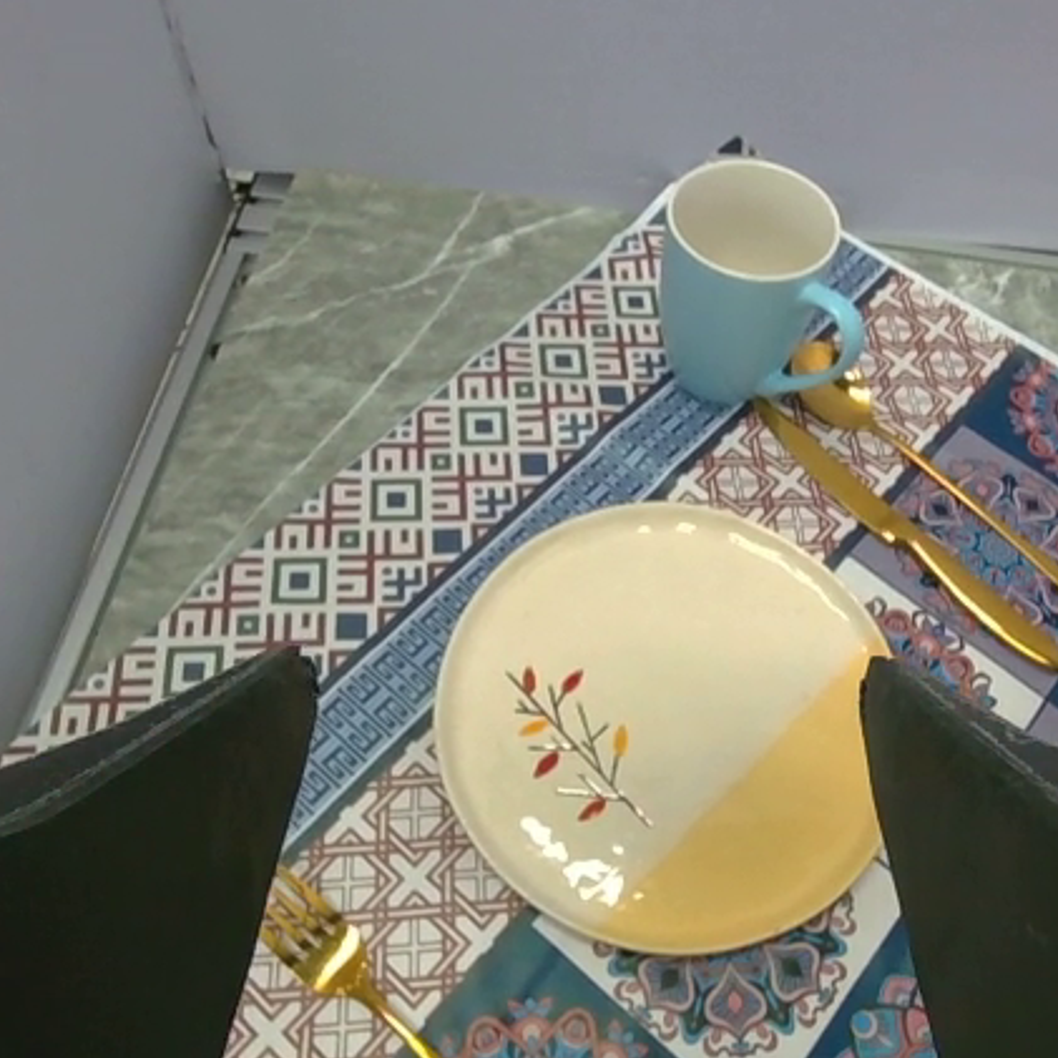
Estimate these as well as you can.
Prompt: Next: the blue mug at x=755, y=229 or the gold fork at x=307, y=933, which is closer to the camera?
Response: The gold fork

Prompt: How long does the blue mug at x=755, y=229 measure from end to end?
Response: 11.7 centimetres

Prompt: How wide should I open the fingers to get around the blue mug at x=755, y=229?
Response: 8.2 centimetres

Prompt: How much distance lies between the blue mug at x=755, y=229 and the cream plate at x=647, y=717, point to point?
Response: 24.7 centimetres

